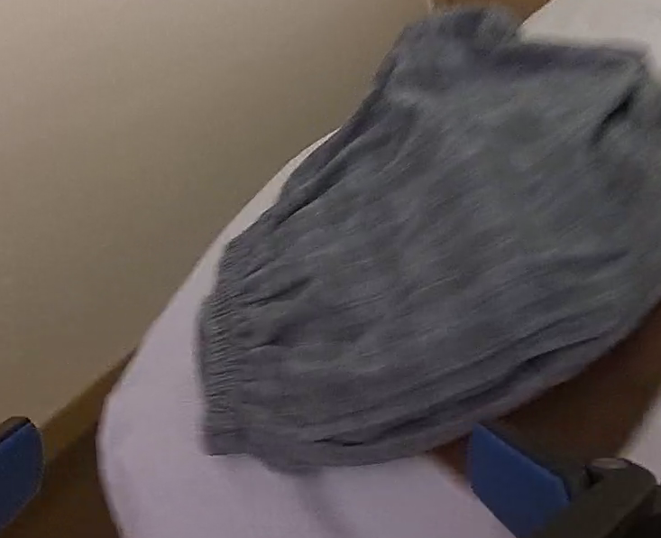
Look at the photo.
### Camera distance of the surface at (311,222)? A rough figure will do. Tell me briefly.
Somewhere near 33 cm.

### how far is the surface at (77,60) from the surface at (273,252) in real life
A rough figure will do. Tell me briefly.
Close to 115 cm.

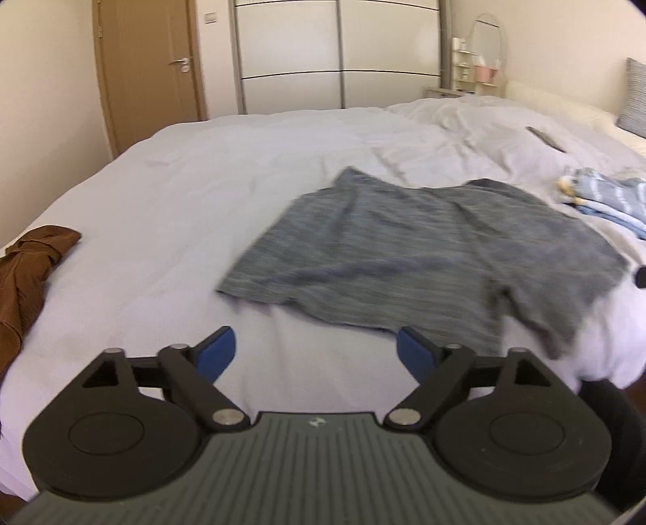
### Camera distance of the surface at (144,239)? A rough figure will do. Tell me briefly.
Somewhere near 37 cm.

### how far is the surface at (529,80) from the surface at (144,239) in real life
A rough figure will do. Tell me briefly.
Close to 211 cm.

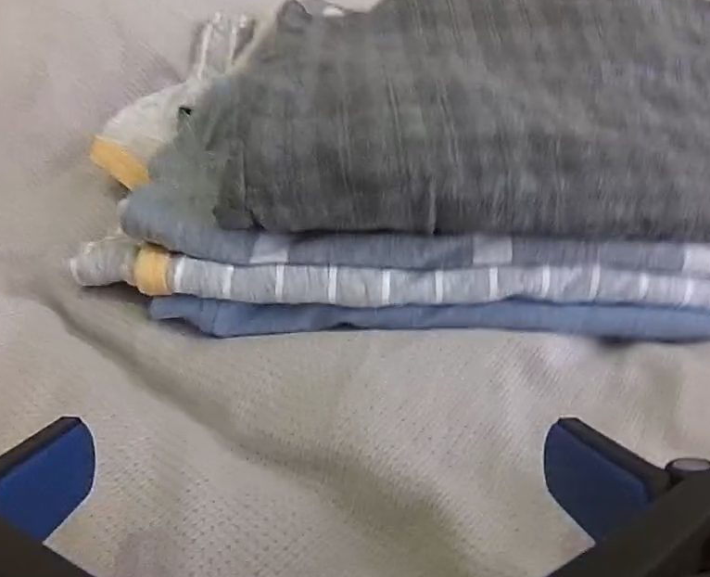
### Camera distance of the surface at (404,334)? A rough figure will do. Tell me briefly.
Somewhere near 24 cm.

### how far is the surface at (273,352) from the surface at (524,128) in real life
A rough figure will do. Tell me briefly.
Close to 12 cm.

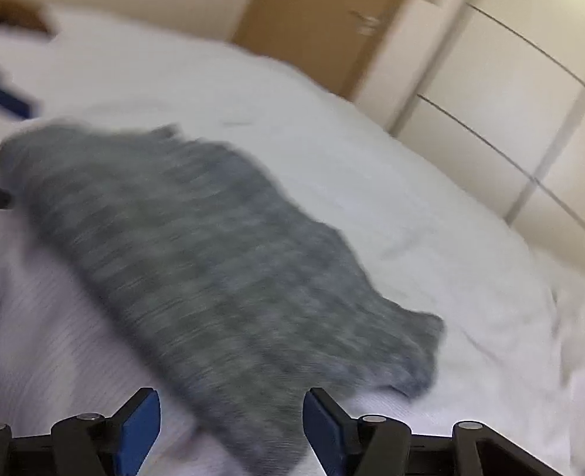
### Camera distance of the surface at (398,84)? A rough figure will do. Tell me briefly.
Somewhere near 224 cm.

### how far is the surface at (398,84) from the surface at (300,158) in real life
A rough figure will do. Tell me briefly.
Close to 183 cm.

